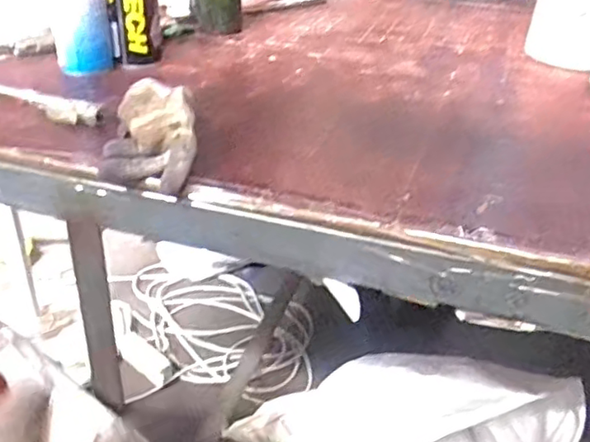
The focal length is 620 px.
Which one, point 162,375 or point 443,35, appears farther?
point 162,375

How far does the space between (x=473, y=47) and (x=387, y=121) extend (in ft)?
1.19

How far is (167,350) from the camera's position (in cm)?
135.1

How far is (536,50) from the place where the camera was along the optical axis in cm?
90.1

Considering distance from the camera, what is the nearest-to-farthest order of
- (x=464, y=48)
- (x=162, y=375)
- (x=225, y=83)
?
(x=225, y=83) → (x=464, y=48) → (x=162, y=375)

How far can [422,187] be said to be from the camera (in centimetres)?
53.9

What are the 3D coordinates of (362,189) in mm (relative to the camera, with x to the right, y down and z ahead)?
(58, -27, 533)

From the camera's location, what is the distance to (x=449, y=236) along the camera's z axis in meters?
0.47

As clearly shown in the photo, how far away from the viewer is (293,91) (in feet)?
2.42

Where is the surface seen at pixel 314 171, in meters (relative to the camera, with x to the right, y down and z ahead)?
(0.018, -0.045, 0.556)

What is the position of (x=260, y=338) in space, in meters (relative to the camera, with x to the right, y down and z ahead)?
(-0.077, 0.261, 1.372)

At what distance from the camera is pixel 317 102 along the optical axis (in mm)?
709

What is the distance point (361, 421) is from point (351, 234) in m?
0.45

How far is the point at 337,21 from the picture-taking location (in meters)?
1.04

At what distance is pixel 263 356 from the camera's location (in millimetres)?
1356

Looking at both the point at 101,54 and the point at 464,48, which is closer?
the point at 101,54

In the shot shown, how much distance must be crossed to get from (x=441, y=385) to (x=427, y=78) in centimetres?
41.0

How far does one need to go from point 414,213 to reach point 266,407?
621mm

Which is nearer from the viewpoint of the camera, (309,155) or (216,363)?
(309,155)

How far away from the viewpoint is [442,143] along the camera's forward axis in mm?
612

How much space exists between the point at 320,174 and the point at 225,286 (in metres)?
1.02

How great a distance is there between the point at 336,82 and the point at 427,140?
0.661 feet

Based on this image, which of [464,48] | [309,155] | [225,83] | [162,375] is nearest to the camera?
[309,155]
